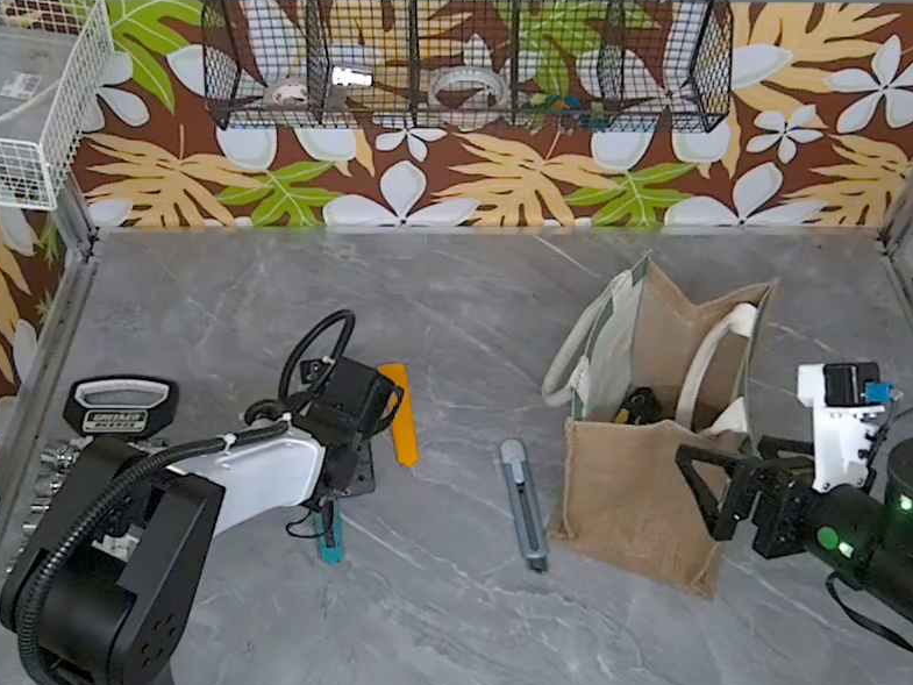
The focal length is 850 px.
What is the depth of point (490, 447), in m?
1.01
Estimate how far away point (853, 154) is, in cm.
116.3
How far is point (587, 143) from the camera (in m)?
1.15
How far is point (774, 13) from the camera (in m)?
0.99
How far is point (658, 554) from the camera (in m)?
0.90
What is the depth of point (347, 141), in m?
1.15
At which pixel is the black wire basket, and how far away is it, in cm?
(530, 36), 98.2 cm
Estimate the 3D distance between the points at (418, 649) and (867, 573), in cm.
46.2
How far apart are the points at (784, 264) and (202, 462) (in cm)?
91.4
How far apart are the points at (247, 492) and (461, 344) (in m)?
0.55
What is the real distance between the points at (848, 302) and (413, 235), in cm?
61.1
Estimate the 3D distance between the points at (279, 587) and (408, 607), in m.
0.14
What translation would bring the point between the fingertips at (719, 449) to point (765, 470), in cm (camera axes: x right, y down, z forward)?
0.1, -0.1, -9.9
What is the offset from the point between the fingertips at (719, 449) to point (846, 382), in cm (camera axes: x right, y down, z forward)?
5.2, -6.3, -11.1
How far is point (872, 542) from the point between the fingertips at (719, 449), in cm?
14.8
